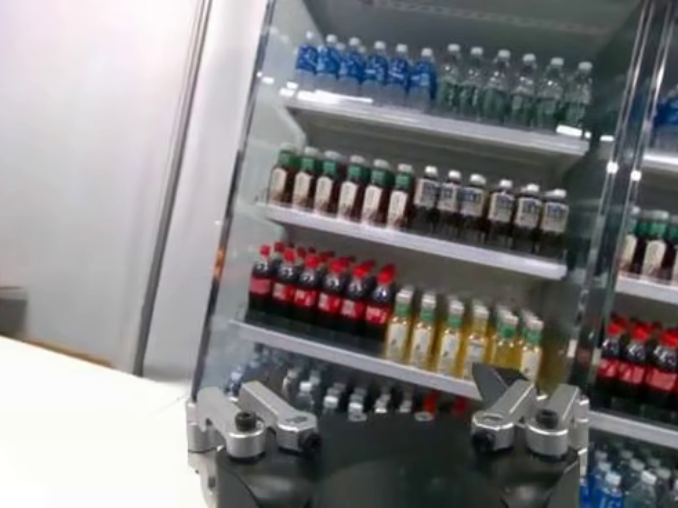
How much further from the camera does point x=57, y=307 appear to be than point x=258, y=318?
1) 5.6ft
2) 2.9ft

2

From this vantage point, how far off is point x=228, y=71?
1) 10.1ft
2) 6.9ft
3) 4.8ft

2

Say the depth of point x=630, y=308.
1) 2.4ft
2) 4.6ft

2

If I'm looking through this camera, how far away is point x=242, y=73?
1) 3.6ft
2) 6.9ft

2

How far is point x=645, y=414 from where the picture was taken?
1) 3.7ft
2) 2.2ft

1

Depth reading at point x=158, y=268?
1) 7.0ft
2) 3.9ft

1

